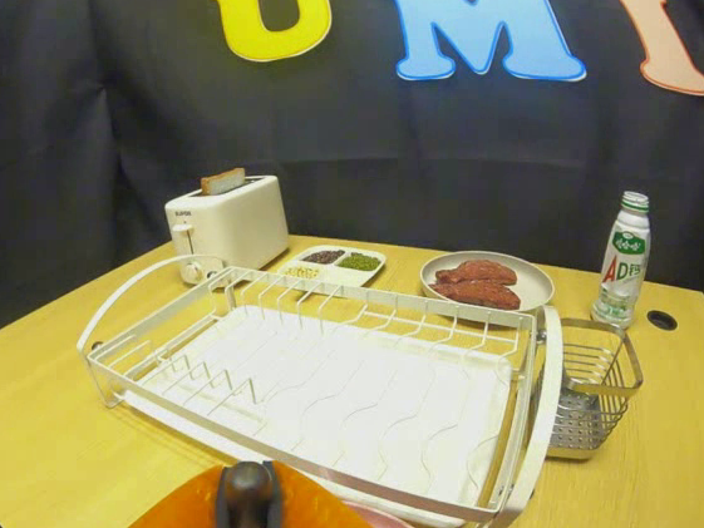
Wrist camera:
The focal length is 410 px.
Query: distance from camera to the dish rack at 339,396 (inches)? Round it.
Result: 15 inches, roughly.
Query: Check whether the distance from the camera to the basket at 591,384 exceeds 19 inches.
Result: No.
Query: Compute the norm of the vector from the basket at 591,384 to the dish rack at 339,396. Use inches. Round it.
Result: My estimate is 10 inches.
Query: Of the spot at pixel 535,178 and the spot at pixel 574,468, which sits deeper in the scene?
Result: The spot at pixel 535,178 is further away.
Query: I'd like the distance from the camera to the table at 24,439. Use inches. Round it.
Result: About 11 inches.
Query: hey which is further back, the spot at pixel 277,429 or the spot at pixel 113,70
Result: The spot at pixel 113,70 is further.
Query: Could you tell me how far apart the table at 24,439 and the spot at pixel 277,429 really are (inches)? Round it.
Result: About 11 inches apart.
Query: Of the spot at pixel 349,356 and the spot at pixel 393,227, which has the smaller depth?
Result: That would be the spot at pixel 349,356.
